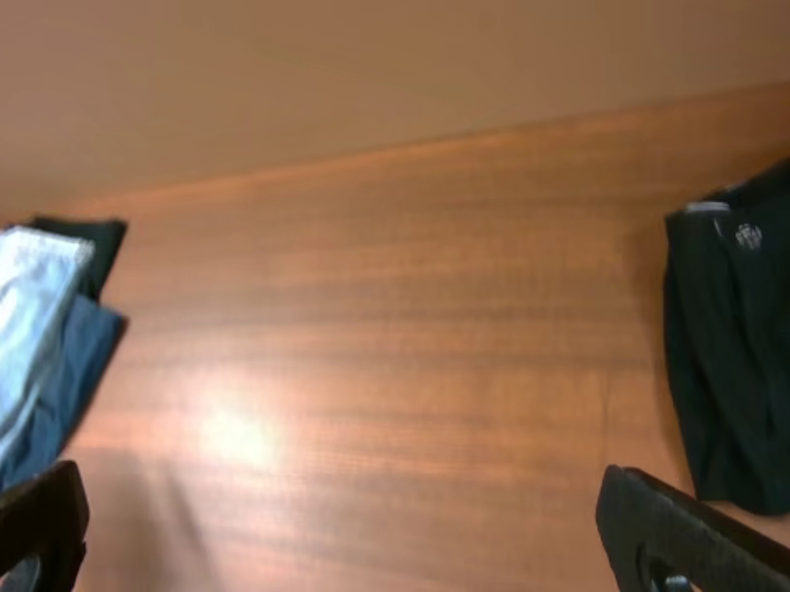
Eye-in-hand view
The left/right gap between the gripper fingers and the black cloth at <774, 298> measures 302mm to the right.
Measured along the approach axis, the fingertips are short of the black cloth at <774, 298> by 277mm.
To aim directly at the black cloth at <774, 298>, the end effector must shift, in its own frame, down.
